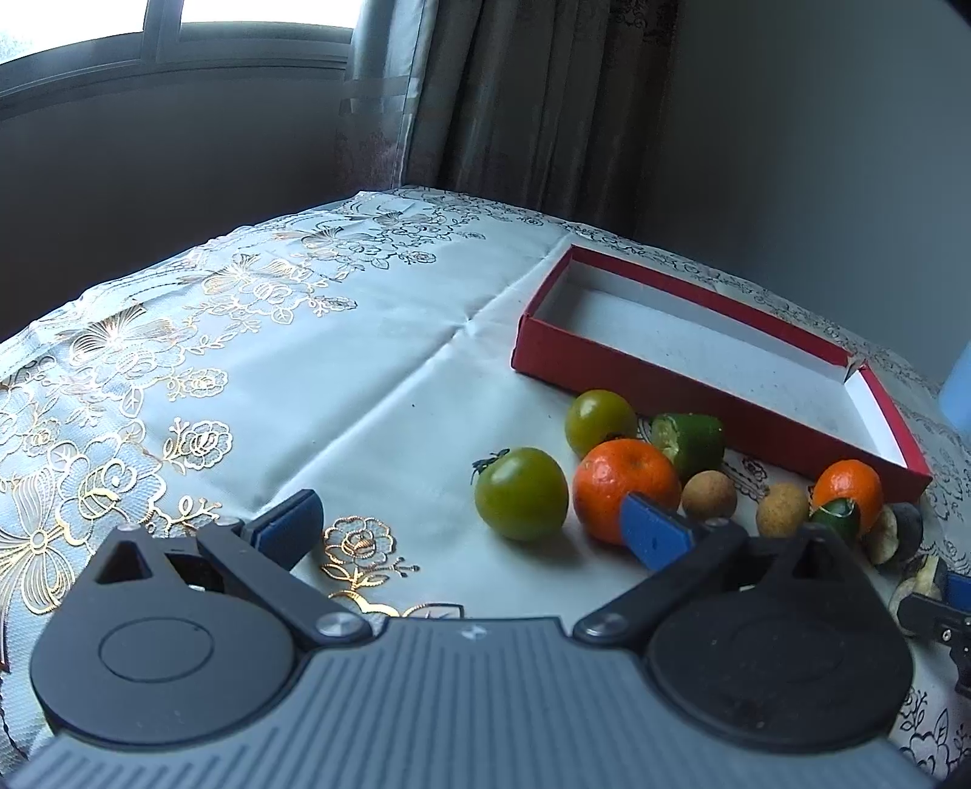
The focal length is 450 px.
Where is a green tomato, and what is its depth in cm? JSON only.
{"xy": [522, 493], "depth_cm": 15.2}
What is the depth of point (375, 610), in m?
0.126
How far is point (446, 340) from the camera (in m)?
0.280
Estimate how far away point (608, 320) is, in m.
0.340
